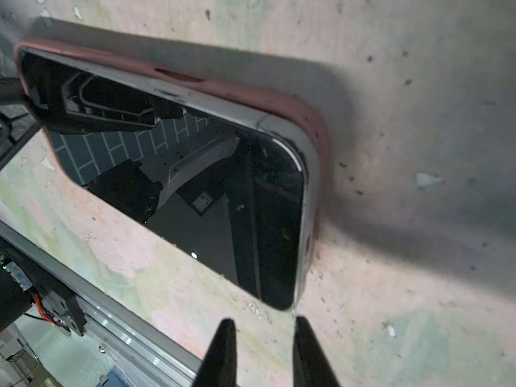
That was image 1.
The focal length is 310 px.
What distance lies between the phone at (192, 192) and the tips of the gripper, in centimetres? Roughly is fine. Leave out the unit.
5
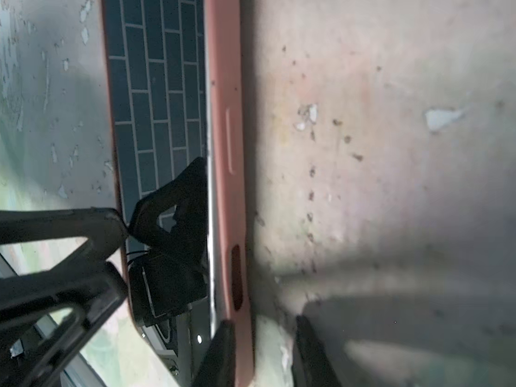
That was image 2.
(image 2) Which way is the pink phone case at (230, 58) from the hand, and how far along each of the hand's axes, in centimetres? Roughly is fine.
left: 1, then up: 7, then forward: 3
